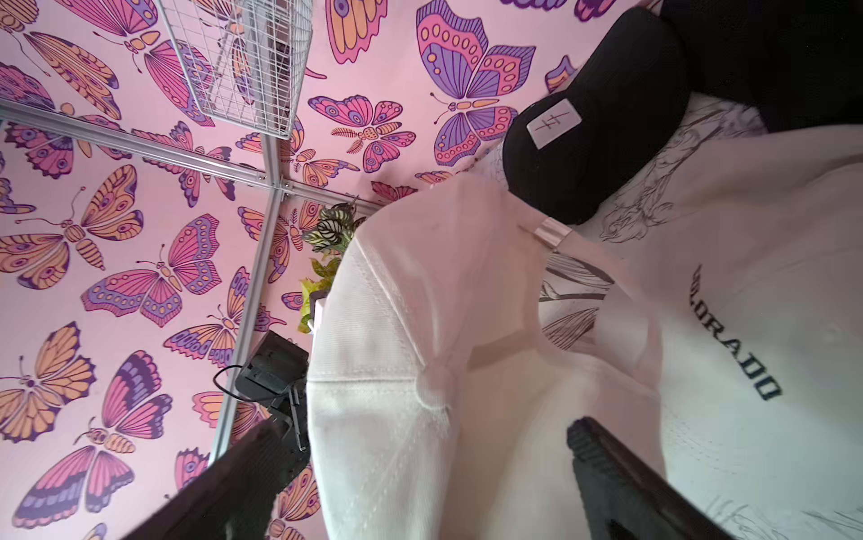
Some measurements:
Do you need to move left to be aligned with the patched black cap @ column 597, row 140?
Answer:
nope
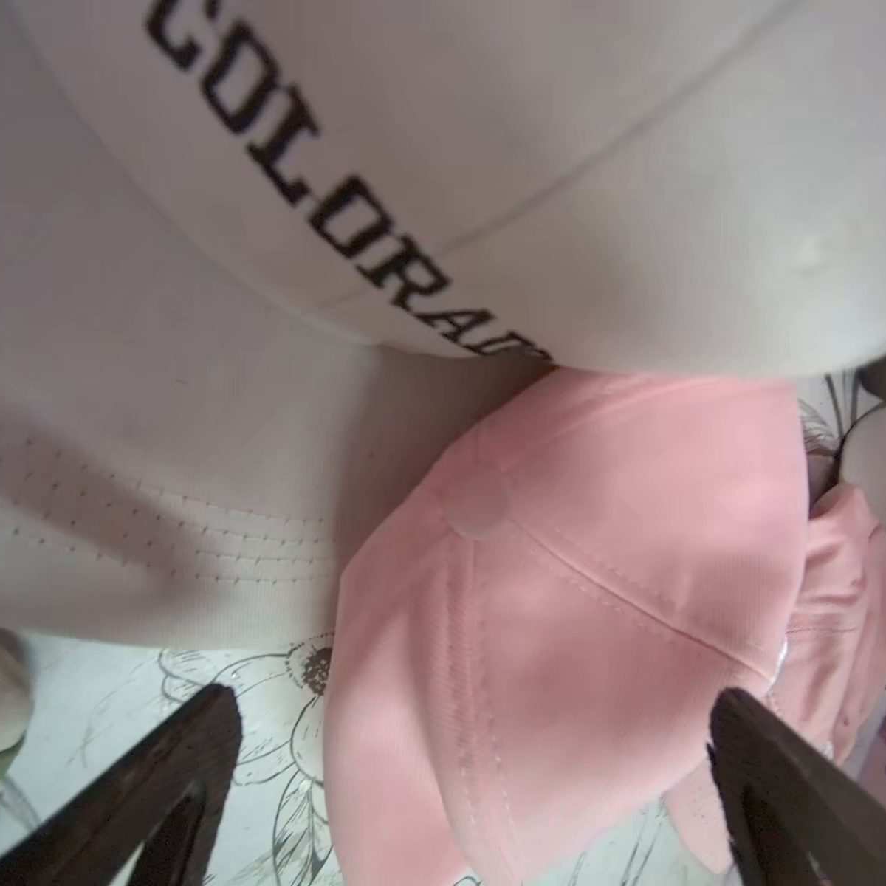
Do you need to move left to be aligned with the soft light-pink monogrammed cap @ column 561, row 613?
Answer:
nope
